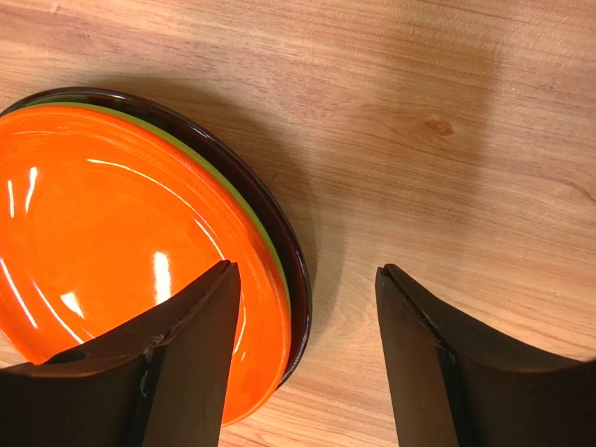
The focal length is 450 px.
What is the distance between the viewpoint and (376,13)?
138 millimetres

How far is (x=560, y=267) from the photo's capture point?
16.0cm

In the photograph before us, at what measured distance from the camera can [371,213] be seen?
6.67 inches

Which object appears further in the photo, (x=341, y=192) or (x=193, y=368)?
(x=341, y=192)

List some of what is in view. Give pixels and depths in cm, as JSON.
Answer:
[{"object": "dark red plate", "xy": [298, 273], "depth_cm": 16.4}, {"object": "lime green plate", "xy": [199, 159], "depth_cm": 14.2}, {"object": "orange plate", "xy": [97, 221], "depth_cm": 19.0}]

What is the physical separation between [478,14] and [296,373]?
0.169 m

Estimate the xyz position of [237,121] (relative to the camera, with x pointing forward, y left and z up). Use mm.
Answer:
(166, 22, 38)

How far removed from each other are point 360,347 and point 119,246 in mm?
115

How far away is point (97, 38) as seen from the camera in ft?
0.542

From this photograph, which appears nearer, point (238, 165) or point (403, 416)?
point (403, 416)

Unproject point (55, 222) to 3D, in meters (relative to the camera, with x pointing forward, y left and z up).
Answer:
(0.193, 0.104, 0.001)

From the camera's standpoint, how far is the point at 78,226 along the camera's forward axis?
19.3 centimetres

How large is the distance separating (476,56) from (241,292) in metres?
0.113

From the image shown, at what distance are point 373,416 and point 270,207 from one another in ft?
0.414

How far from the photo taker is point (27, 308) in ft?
0.684

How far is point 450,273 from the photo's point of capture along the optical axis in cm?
17.2

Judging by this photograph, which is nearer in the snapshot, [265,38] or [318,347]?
[265,38]

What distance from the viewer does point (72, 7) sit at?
162 millimetres
